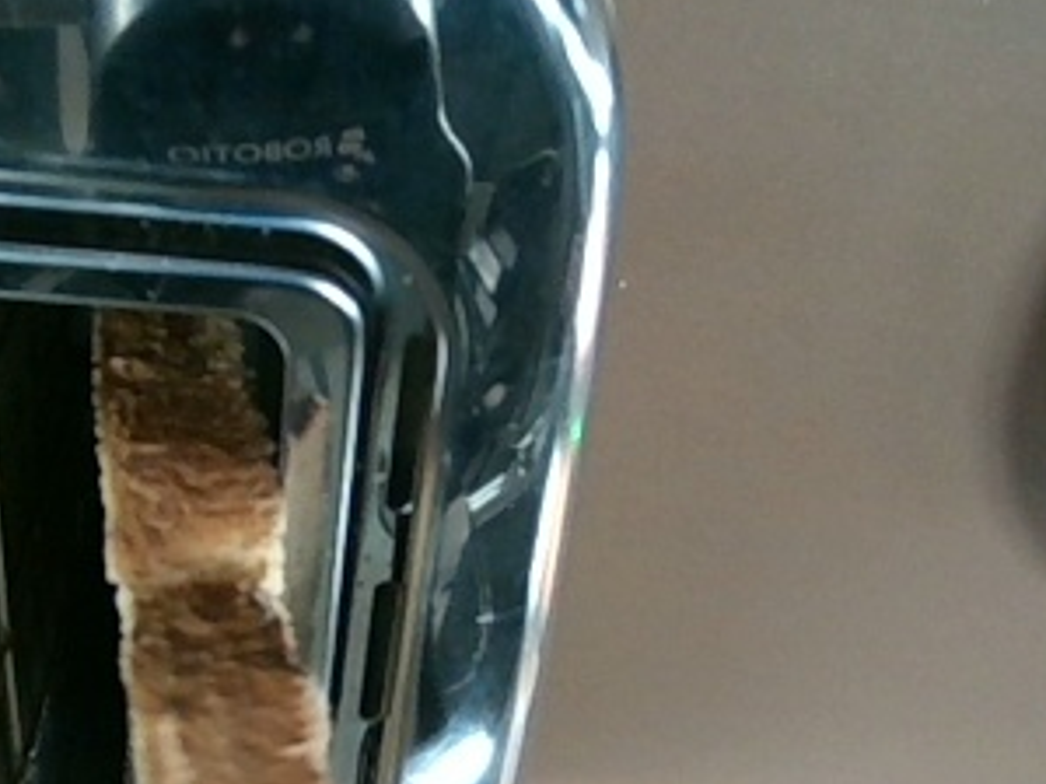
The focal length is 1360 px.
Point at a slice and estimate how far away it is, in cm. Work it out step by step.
Position in the image: (222, 722)
Opposite edges: (135, 774), (331, 756)
Apparent span = sqrt((331 - 135)**2 + (774 - 756)**2) = 197 px
Real span ~ 1.7 cm
Depth = focal length * real span / apparent span = 1360 * 1.7 / 197 = 11.7 cm
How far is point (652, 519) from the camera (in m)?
0.366
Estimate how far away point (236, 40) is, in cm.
10.9
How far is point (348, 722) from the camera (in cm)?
15.6
